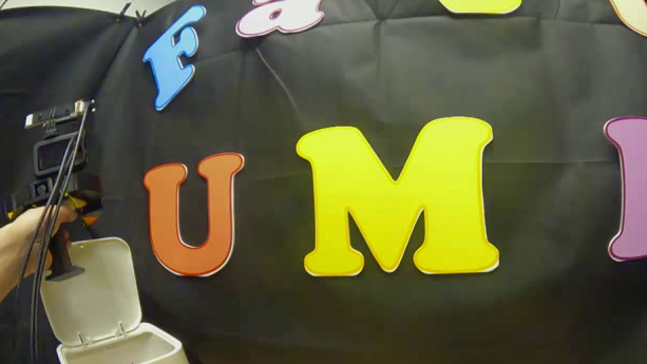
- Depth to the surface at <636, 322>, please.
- 0.392 m.
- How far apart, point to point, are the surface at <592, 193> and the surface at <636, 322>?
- 0.331 m.
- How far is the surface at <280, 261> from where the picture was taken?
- 0.659 m.
